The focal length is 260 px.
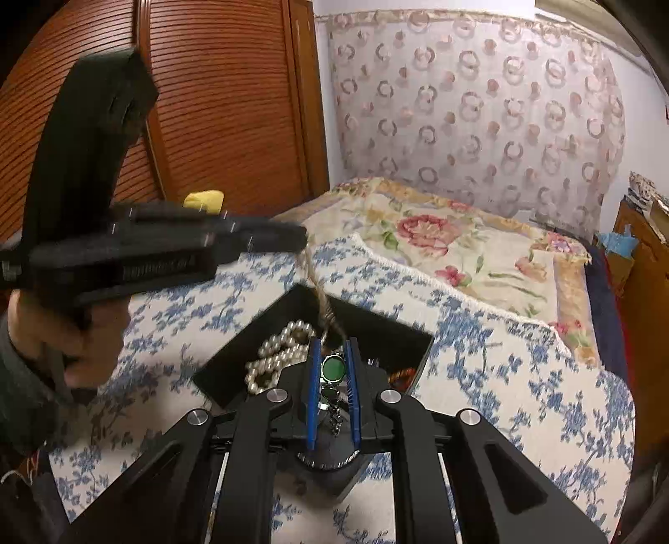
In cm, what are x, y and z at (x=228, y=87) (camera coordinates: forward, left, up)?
(71.2, 39.9, 73.9)

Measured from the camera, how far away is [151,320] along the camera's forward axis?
28.7cm

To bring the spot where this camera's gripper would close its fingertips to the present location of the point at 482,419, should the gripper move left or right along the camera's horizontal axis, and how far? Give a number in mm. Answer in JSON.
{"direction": "right", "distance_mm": 45}

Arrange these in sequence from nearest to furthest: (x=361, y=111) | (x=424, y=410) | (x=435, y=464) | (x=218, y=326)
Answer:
(x=435, y=464) < (x=424, y=410) < (x=218, y=326) < (x=361, y=111)

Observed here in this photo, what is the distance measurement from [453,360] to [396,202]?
42.85 inches

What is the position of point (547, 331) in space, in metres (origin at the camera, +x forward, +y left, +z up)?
(0.435, -0.495, -0.114)

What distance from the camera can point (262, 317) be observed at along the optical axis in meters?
0.205

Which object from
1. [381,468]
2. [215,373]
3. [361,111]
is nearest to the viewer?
[381,468]

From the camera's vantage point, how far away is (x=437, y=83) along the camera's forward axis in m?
1.297

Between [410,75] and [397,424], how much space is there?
2079mm

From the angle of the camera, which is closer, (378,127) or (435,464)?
(435,464)

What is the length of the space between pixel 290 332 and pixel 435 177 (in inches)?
76.04

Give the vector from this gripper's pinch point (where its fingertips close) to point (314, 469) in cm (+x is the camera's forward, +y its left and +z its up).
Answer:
(2.1, 1.5, -9.8)

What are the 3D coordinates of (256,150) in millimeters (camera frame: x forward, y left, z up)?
(955, 322, 558)

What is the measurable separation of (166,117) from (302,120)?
27.24 inches

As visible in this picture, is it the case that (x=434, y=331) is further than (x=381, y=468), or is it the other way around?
(x=434, y=331)

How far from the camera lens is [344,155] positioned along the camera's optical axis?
2.082 meters

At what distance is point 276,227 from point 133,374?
25.5 centimetres

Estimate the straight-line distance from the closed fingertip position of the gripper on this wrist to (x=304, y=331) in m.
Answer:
0.109

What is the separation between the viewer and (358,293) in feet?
0.977

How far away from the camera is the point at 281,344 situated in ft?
0.683

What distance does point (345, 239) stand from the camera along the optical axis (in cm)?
85.1

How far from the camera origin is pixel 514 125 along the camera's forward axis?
1.165 meters

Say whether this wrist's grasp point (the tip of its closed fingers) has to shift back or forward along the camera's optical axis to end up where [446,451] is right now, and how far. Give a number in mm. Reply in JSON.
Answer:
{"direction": "back", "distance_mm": 66}

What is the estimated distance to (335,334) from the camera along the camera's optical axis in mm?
229

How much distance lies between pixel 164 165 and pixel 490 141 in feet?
6.173

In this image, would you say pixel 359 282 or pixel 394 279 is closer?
pixel 359 282
